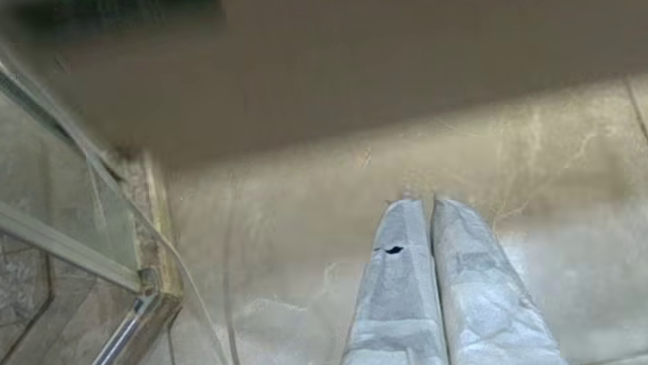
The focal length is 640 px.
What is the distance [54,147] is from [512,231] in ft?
1.552

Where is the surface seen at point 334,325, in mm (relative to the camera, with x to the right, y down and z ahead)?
(12, 158, 690)

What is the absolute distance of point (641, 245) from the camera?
2.267 feet

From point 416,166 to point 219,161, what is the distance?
23.0 cm

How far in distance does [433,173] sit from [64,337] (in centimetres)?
44.1

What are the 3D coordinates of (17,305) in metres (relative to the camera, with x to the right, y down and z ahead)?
(-0.334, 0.136, 0.715)

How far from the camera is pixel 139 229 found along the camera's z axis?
715mm

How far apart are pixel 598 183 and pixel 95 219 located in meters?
0.548

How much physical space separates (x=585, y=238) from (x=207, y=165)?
1.450 ft

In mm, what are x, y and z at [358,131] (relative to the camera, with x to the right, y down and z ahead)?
(41, -57, 759)

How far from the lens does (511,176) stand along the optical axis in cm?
73.2

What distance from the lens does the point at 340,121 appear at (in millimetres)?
746

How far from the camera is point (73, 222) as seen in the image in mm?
571

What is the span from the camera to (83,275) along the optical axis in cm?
71.1

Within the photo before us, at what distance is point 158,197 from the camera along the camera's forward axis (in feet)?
2.421

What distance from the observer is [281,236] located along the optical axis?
73.2cm

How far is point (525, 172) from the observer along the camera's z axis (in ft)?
2.403

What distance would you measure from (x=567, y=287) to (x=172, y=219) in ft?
1.485
